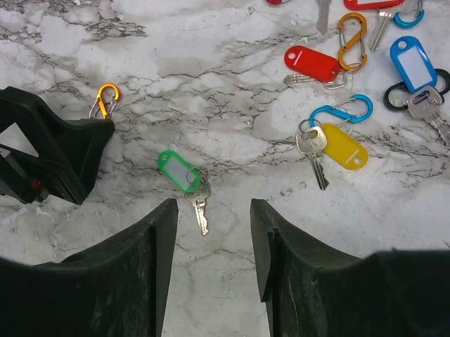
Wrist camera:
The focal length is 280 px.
[request] How big is the gap between the gripper tips and the yellow tag seen at x=350, y=154? Roughly is fine. Reply in plain English.
[reply] It's 135 mm.
[request] Left or right: which way must the jaws travel to line up with the green tag seen at x=172, y=165? Reply in plain English.
[reply] Left for the green tag seen at x=172, y=165.
[request] The blue tag seen at x=411, y=61, left or right of the fingertips, and how much? Roughly is fine. Reply in plain English.
[reply] About 153 mm right.
[request] Moving forward 300 mm along where it's aimed, does the hand stay short of the blue tag seen at x=411, y=61? Return a boolean.
[reply] false
